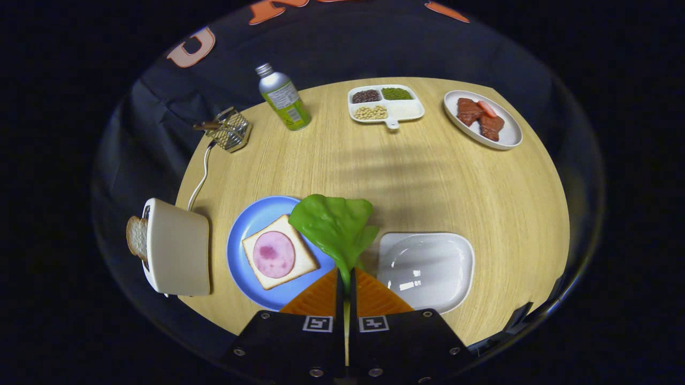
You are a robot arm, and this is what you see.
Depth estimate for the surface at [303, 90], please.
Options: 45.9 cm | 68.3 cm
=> 45.9 cm
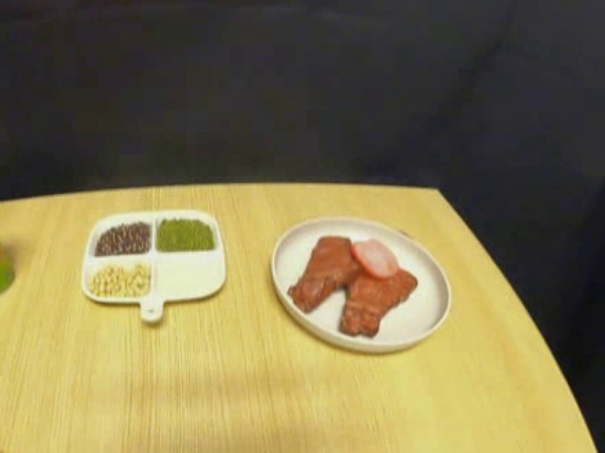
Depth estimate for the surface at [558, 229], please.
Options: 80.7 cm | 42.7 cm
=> 80.7 cm
